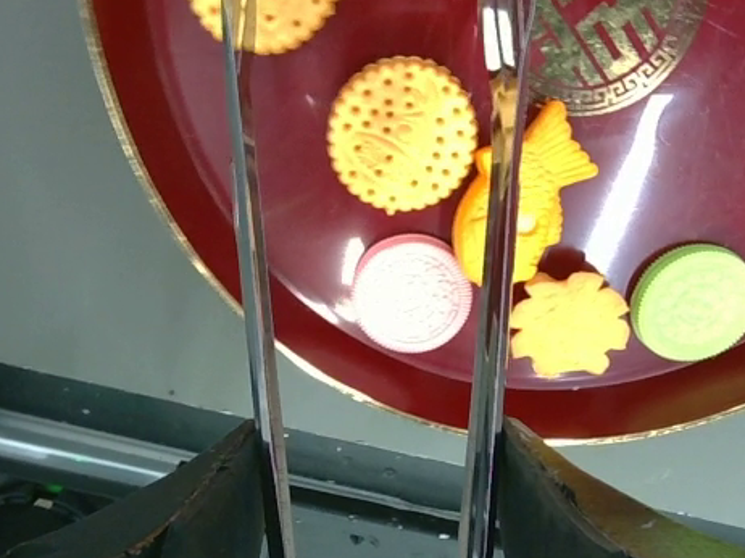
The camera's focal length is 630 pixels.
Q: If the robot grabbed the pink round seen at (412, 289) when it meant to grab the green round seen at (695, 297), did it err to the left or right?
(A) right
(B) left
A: (B)
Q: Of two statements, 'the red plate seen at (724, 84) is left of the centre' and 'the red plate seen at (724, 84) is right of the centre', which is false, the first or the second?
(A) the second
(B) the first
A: (B)
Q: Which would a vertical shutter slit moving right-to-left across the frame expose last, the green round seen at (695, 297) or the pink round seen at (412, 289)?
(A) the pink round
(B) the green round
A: (A)
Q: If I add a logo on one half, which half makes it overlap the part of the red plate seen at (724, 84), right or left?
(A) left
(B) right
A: (B)
